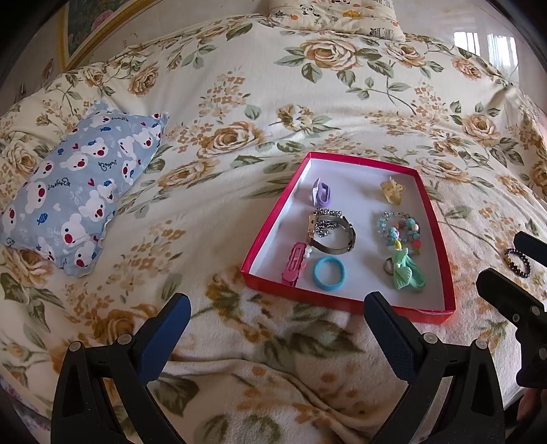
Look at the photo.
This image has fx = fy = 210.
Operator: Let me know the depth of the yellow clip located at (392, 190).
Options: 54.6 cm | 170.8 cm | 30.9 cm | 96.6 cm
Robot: 30.9 cm
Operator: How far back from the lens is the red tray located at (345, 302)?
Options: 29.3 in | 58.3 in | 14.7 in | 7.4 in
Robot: 7.4 in
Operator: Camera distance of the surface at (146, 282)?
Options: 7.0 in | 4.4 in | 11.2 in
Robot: 11.2 in
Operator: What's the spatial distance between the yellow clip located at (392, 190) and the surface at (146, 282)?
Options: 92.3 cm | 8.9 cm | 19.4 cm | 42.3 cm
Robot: 42.3 cm
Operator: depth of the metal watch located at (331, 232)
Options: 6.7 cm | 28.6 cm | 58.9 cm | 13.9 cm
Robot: 28.6 cm
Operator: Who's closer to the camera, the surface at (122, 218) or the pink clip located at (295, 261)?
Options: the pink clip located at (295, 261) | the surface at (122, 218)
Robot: the pink clip located at (295, 261)
